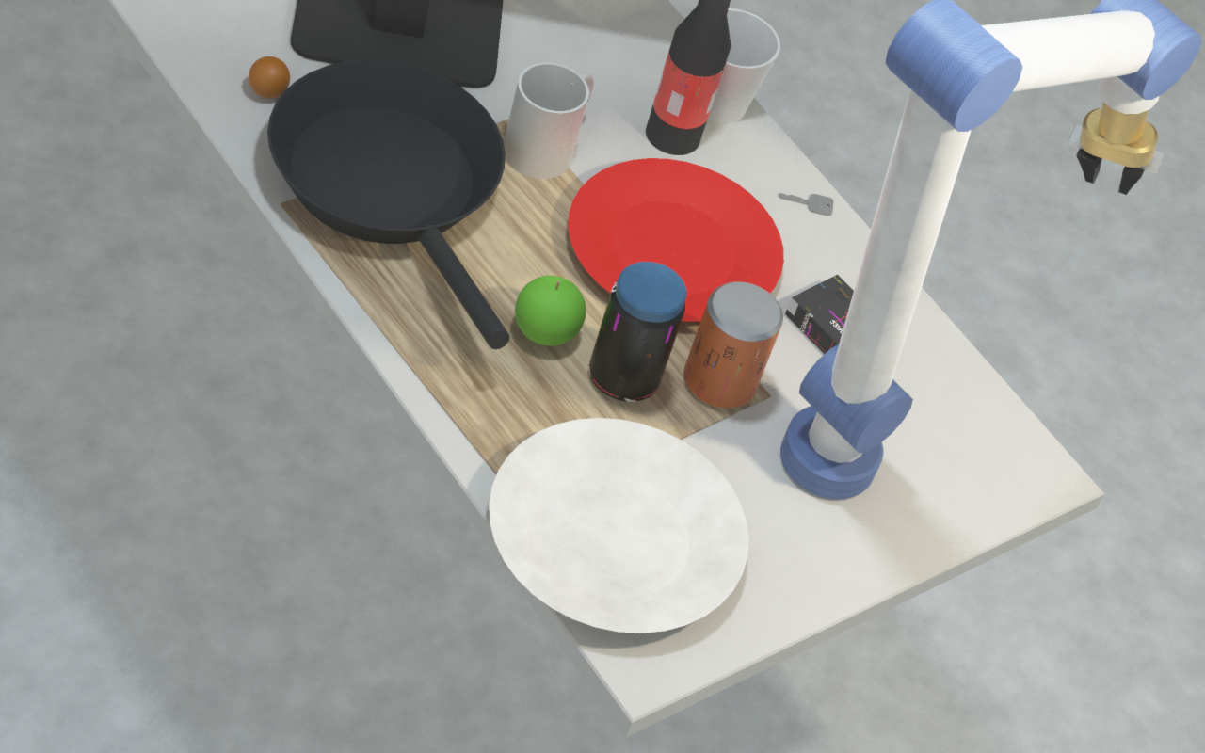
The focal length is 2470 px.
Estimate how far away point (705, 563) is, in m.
2.265
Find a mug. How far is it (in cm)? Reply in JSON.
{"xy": [546, 119], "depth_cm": 248.9}
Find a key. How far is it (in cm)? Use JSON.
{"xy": [813, 202], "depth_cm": 261.1}
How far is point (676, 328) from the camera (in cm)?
231.7
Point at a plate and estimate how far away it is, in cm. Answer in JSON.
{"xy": [618, 525], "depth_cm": 228.0}
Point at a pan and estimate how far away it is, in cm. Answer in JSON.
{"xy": [392, 161], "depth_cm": 252.1}
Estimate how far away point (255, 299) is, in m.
3.387
